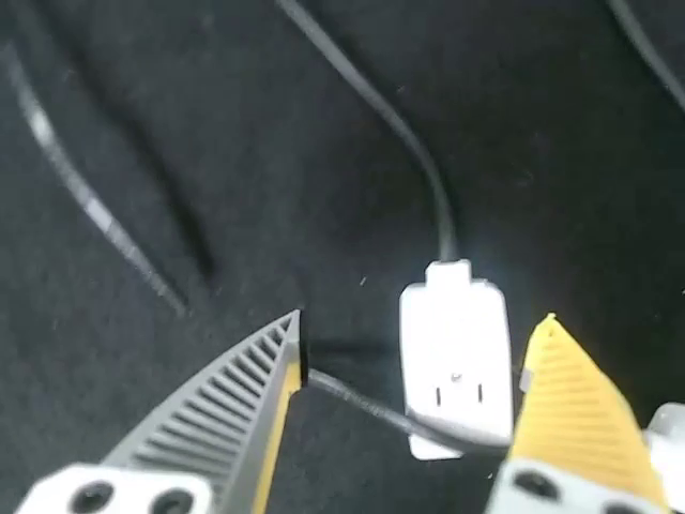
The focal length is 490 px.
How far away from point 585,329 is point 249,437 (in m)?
0.12

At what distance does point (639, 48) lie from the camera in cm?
13.7

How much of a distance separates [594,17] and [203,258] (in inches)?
5.19

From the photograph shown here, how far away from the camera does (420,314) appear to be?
0.459 ft

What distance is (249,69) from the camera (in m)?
0.14

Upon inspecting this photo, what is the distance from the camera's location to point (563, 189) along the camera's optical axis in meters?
0.15

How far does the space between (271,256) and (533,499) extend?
0.10 meters

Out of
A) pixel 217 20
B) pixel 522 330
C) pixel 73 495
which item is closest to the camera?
pixel 73 495

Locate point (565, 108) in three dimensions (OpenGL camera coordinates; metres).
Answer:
(0.067, 0.041, -0.141)

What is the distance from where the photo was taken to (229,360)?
0.344ft

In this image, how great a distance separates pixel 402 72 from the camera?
5.46 inches

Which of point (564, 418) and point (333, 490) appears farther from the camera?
point (333, 490)

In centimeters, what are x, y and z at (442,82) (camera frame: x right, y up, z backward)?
(3.2, 4.8, -13.9)

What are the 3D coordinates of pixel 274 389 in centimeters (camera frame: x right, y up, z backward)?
(-1.2, -2.9, -10.2)

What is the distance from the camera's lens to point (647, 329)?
0.15m

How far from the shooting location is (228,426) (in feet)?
0.29

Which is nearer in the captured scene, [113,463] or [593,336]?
[113,463]

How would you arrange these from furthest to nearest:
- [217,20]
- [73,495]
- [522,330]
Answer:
1. [522,330]
2. [217,20]
3. [73,495]

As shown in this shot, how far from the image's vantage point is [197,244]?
0.491 ft

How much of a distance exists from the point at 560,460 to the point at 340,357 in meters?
0.09

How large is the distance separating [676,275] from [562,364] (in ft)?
0.27

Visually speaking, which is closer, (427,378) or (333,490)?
(427,378)

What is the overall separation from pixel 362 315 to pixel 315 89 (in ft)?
0.23
